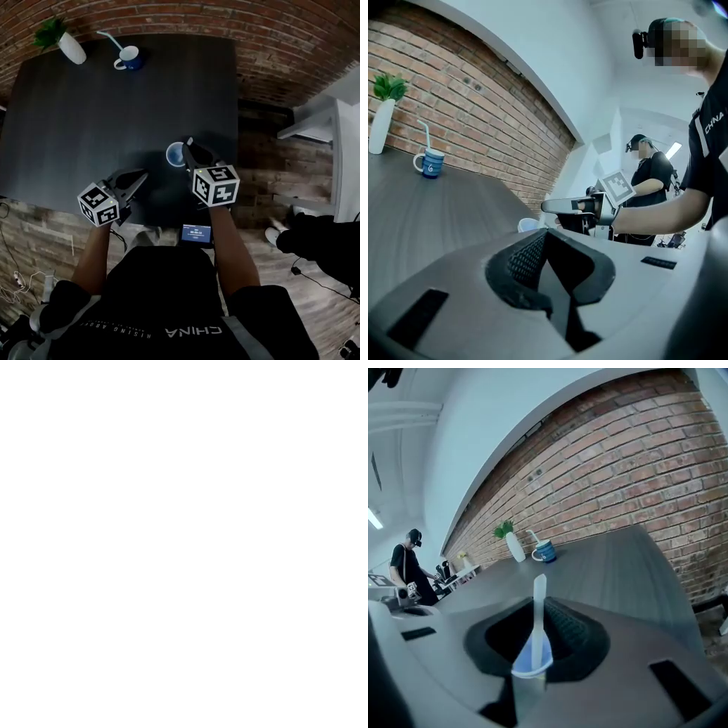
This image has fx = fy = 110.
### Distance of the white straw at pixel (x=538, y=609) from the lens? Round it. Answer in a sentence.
It's about 11 centimetres away.

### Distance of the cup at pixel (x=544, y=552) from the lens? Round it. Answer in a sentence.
It's about 50 centimetres away.

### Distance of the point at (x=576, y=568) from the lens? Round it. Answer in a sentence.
It's about 38 centimetres away.

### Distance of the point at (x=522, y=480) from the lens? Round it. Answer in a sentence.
It's about 63 centimetres away.

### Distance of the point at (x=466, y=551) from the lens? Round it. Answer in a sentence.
It's about 156 centimetres away.

